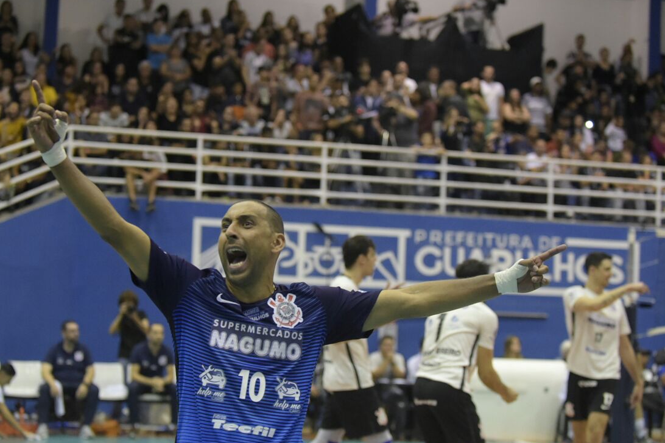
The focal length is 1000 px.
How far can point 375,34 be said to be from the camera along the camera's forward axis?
2161 cm

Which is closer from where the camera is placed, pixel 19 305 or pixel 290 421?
pixel 290 421

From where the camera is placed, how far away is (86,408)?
564 inches

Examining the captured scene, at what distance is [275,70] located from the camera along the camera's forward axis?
19410mm

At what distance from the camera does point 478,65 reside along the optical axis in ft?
73.8

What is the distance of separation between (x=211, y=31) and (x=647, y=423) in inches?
450

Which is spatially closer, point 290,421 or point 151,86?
point 290,421

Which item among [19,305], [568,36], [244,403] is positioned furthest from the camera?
[568,36]

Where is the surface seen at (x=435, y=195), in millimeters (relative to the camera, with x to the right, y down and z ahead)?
(1926, -480, 18790)

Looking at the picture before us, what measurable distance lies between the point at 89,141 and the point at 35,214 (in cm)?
187

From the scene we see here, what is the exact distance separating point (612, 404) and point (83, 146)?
363 inches

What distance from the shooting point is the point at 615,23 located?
26.4m

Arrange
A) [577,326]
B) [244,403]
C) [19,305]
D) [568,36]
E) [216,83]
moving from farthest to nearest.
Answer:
1. [568,36]
2. [216,83]
3. [19,305]
4. [577,326]
5. [244,403]

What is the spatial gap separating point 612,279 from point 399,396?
570 centimetres

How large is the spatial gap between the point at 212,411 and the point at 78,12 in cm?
1909

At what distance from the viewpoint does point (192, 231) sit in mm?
16885

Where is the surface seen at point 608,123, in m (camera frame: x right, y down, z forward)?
(6.11, -2.17, 22.24)

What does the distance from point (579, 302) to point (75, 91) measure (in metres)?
11.6

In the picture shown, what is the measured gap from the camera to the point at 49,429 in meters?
14.7

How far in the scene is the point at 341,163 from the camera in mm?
17424

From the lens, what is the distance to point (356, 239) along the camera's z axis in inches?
328

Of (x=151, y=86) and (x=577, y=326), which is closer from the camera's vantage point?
(x=577, y=326)

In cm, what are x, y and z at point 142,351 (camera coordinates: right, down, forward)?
(-282, 194, 1480)
